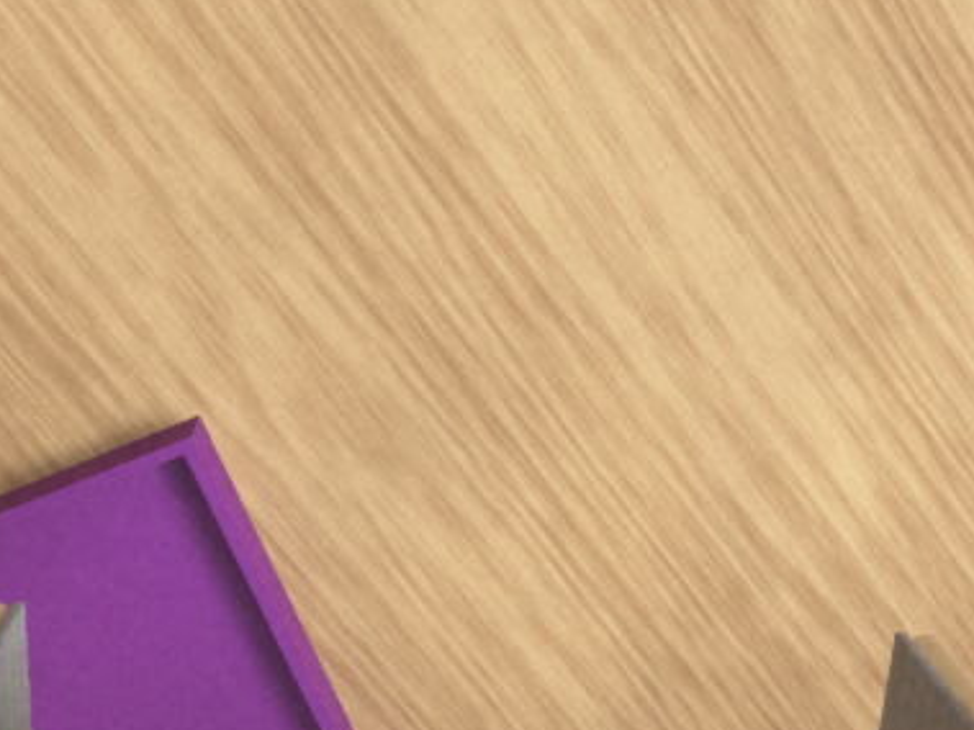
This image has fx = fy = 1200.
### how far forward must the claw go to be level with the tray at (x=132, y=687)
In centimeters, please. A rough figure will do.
15 centimeters

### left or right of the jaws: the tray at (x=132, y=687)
left

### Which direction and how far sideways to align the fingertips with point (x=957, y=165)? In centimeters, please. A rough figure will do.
12 centimeters to the right

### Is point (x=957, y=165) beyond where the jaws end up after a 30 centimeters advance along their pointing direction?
no

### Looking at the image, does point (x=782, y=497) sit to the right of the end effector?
yes

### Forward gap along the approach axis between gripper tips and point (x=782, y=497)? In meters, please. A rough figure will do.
0.16 meters

